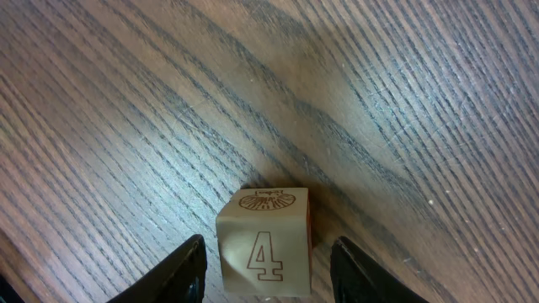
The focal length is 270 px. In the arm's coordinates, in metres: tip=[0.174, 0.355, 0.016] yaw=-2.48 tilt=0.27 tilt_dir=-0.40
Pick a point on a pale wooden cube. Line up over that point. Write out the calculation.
Pale wooden cube: at (263, 223)
Where the gripper would land: (266, 250)
Gap right in the picture ≈ 0.000 m
Gap up in the picture ≈ 0.013 m
Picture right, in the arm's axes = (cos(yaw), sin(yaw)) = (cos(-2.48), sin(-2.48)) = (-0.789, -0.614)
Picture up, in the arm's axes = (-sin(yaw), cos(yaw)) = (0.614, -0.789)
Move = gap right · picture right + gap up · picture up = 0.000 · (-0.789, -0.614) + 0.013 · (0.614, -0.789) = (0.008, -0.010) m
New position = tip + move = (0.174, 0.355) + (0.008, -0.010) = (0.182, 0.345) m
Distance to move = √(0.008² + (-0.010)²) = 0.013 m
Lined up already (within 0.02 m)? 0.013 < 0.02, so yes
